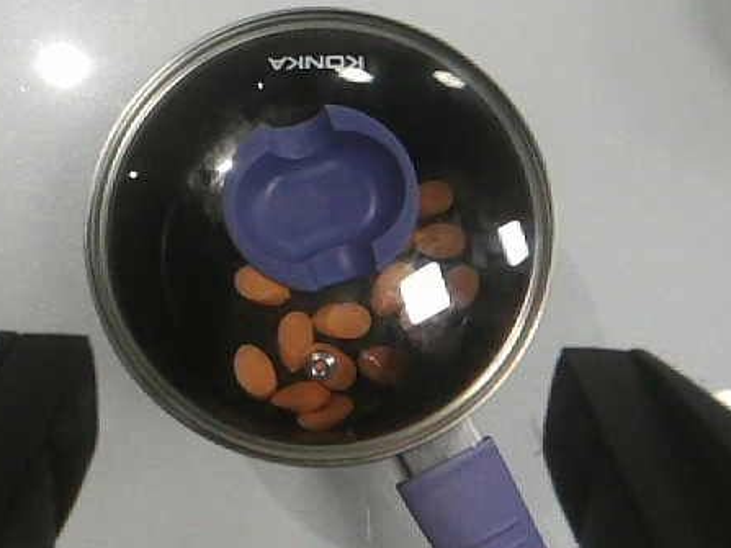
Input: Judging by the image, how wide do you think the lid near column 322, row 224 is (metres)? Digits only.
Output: 0.169
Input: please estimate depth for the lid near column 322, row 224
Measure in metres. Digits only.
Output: 0.250
